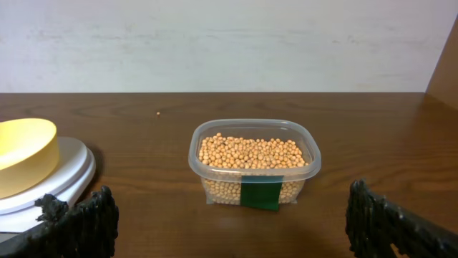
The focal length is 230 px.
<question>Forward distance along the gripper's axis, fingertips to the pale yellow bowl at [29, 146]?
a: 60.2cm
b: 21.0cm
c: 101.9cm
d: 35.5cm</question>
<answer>b</answer>
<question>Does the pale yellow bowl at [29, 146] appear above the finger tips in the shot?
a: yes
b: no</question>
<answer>a</answer>
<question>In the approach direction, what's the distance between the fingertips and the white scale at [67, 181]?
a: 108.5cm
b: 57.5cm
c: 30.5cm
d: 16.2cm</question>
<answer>d</answer>
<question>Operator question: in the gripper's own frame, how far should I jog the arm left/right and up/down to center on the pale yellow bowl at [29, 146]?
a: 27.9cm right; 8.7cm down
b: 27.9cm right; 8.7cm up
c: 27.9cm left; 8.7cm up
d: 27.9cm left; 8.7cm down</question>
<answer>d</answer>
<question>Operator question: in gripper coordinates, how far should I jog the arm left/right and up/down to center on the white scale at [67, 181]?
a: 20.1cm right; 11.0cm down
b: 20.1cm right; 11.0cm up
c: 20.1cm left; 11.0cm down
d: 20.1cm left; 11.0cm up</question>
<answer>c</answer>
